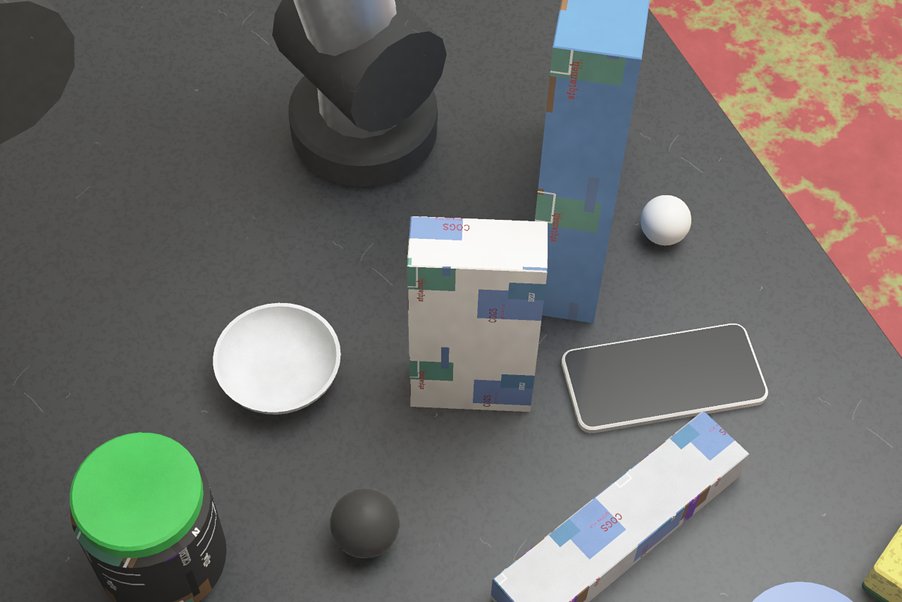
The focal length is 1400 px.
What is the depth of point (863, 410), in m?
1.044
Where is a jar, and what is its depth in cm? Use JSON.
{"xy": [148, 520], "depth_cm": 87.0}
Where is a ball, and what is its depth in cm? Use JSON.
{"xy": [364, 523], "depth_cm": 94.1}
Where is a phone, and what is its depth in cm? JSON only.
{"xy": [663, 378], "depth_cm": 104.8}
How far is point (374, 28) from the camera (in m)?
1.035
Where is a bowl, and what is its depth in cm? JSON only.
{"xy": [277, 358], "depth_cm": 105.9}
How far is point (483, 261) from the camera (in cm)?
89.0
